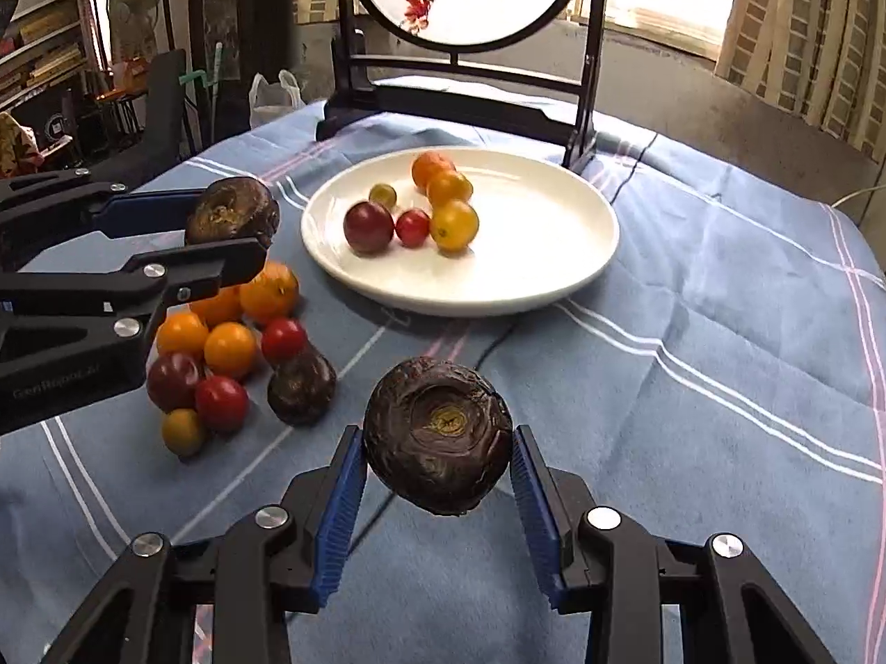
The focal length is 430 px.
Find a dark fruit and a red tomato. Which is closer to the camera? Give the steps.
Dark fruit: pixel (438, 431), depth ≈ 11.4 cm
Red tomato: pixel (222, 400), depth ≈ 20.9 cm
Depths: 11.4 < 20.9
Closer to the camera: dark fruit
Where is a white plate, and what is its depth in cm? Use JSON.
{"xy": [546, 236], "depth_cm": 34.7}
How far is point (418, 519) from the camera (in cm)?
19.2
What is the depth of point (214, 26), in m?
1.28
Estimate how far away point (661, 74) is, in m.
0.83
